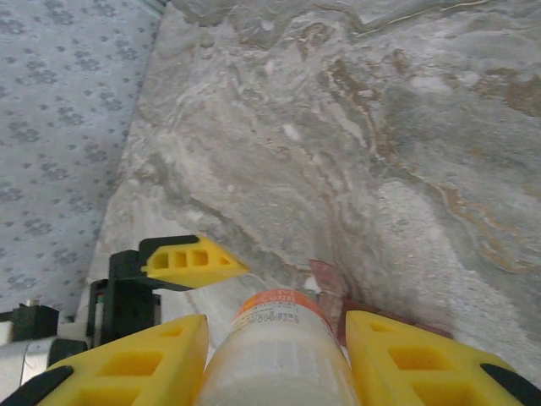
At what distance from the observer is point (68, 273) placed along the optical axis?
0.72 meters

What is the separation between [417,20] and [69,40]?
0.63m

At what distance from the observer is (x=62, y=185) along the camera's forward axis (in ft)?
2.21

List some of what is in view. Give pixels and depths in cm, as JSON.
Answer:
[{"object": "containers", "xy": [330, 286], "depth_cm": 29.3}, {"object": "white bottle", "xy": [278, 356], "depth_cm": 6.8}]

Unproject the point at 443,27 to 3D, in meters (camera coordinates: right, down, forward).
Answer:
(0.158, -0.162, 0.300)

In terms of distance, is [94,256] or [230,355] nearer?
[230,355]

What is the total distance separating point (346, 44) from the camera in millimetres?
368

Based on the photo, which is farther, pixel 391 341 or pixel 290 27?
pixel 290 27

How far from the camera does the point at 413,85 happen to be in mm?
309

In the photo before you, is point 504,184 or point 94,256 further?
point 94,256

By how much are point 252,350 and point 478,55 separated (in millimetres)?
315

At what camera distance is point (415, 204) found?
0.945 ft

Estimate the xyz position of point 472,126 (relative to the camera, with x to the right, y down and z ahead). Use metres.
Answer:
(0.165, -0.064, 0.270)

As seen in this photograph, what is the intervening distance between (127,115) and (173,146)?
0.26 metres

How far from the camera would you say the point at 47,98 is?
62.4 cm

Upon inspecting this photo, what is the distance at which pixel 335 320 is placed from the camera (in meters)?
0.29

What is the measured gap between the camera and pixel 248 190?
42.5 centimetres
